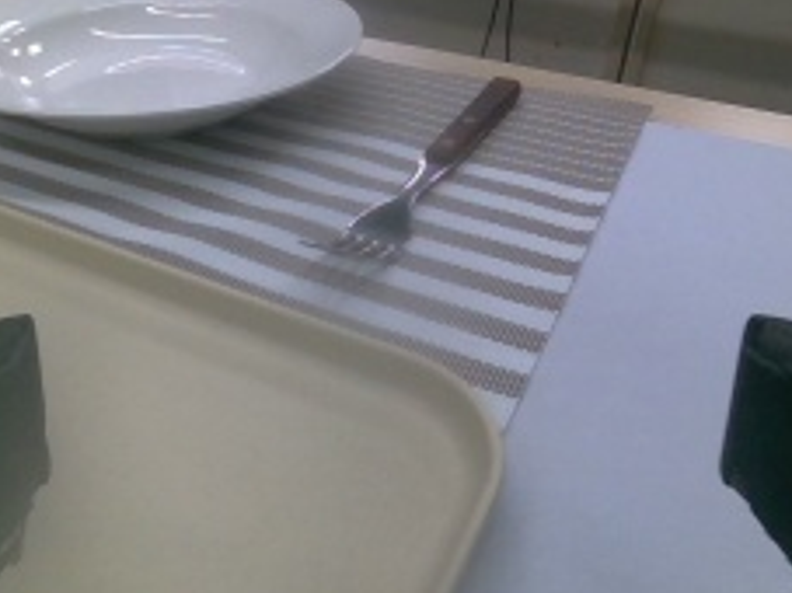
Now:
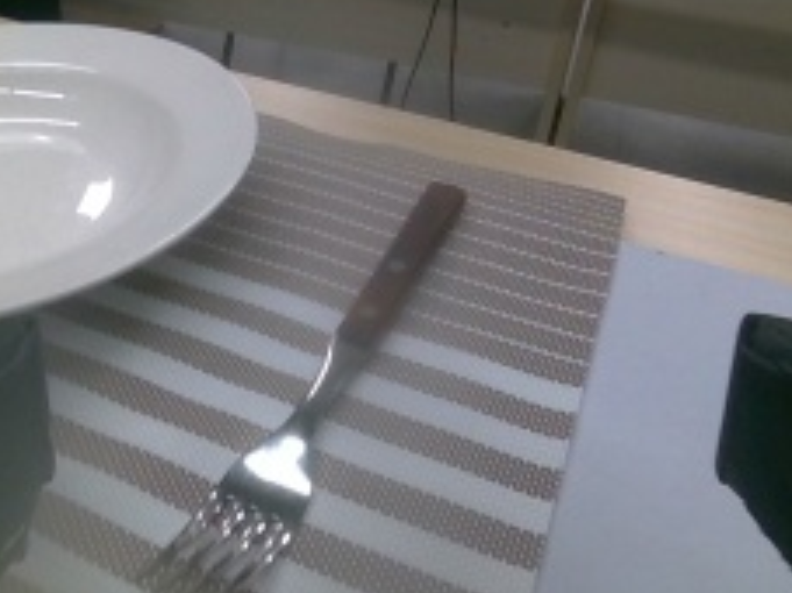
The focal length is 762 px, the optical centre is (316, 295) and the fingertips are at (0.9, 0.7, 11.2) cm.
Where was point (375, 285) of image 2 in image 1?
[452, 130]
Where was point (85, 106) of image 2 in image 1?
[230, 27]
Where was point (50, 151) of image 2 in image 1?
[202, 55]
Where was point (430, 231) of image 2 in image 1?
[495, 102]
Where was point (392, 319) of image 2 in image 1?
[465, 154]
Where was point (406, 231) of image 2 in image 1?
[474, 104]
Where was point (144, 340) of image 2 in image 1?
[279, 161]
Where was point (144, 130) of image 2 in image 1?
[272, 43]
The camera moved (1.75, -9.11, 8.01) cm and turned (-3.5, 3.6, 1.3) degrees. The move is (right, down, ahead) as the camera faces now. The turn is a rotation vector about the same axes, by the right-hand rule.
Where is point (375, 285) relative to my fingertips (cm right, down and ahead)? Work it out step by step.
Same point in image 1: (452, 130)
Lens distortion: small
Corrected for the turn = (452, 130) rotated by (3.5, -3.6, -1.3) degrees = (400, 80)
Disparity in y = 80 - 285 = -205 px
Pixels from centre = 80 - 295 = -215 px
Depth = (focal length × move down - pixels from centre × move ahead) / disparity = (762 × (-9.11) - (-215) × 8.01) / (-205) = (-6941.82 - (-1722.15)) / (-205) = -5219.67 / (-205) = 25.5 cm
Right of the camera = (x - centre x) × depth / focal length = (375 - 316) × 25.5 / 762 = 2.0 cm
Down from the camera = (y - centre y) × depth / focal length = (285 - 295) × 25.5 / 762 = -0.3 cm
Offset = (right, down, depth) - fingertips = (2.0, -0.3, 25.5) - (0.9, 0.7, 11.2) = (1.1, -1.0, 14.3) cm
Is that point where the fingertips would close? no
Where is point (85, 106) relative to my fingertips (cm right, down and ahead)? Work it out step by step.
Same point in image 1: (230, 27)
Lens distortion: small
Corrected for the turn = (230, 27) rotated by (3.5, -3.6, -1.3) degrees = (172, -27)
Disparity in y = -27 - 106 = -133 px
Pixels from centre = -27 - 295 = -322 px
Depth = (focal length × move down - pixels from centre × move ahead) / disparity = (762 × (-9.11) - (-322) × 8.01) / (-133) = (-6941.82 - (-2579.22)) / (-133) = -4362.6 / (-133) = 32.8 cm
Right of the camera = (x - centre x) × depth / focal length = (85 - 316) × 32.8 / 762 = -9.9 cm
Down from the camera = (y - centre y) × depth / focal length = (106 - 295) × 32.8 / 762 = -8.1 cm
Offset = (right, down, depth) - fingertips = (-9.9, -8.1, 32.8) - (0.9, 0.7, 11.2) = (-10.8, -8.8, 21.6) cm
Is that point where the fingertips would close? no
